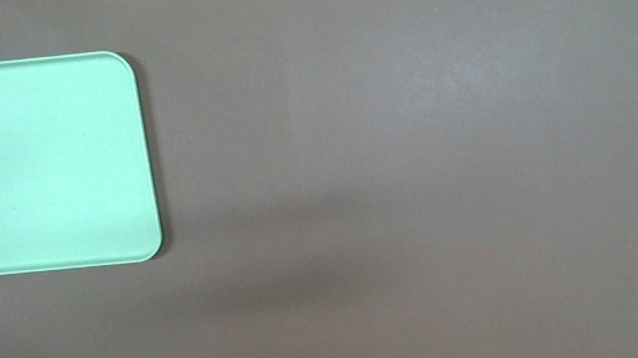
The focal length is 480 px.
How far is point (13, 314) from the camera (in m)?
0.644
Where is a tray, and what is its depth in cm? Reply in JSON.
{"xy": [65, 185], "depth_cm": 61.0}
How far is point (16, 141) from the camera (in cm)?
60.1
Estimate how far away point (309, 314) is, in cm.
63.7
